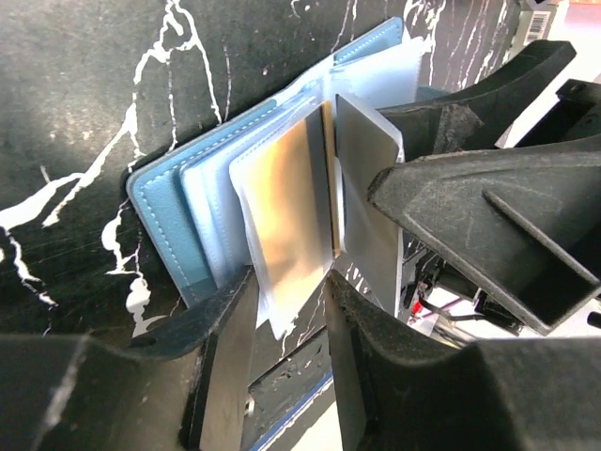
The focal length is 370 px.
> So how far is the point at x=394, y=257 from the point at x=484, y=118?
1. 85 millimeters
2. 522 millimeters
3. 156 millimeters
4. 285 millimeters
1. 85 millimeters
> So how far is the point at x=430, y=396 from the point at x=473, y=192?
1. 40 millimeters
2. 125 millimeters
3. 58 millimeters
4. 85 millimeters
4. 85 millimeters
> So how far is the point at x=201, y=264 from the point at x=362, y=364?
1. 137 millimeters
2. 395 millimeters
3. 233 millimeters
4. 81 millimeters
4. 81 millimeters
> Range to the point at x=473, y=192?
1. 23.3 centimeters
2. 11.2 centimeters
2. 11.2 centimeters
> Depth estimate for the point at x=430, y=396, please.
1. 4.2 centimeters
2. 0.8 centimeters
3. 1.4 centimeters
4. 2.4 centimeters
1. 4.2 centimeters
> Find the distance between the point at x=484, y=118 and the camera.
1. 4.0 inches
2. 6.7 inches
2. 6.7 inches
